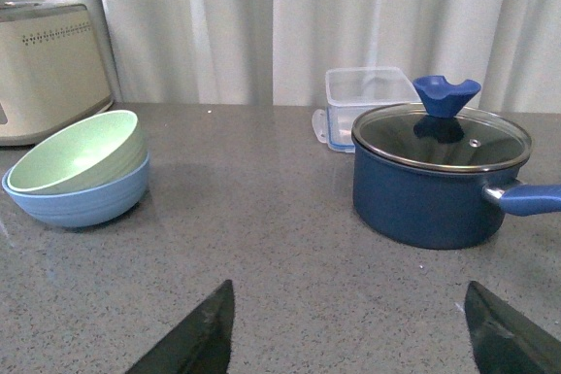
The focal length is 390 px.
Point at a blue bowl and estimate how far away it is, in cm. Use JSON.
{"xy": [93, 206], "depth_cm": 36.3}
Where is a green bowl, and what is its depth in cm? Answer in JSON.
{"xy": [70, 151], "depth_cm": 43.8}
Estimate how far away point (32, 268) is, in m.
0.344
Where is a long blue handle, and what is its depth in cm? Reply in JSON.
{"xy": [525, 199], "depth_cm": 29.2}
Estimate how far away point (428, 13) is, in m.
0.667
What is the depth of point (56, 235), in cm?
38.8
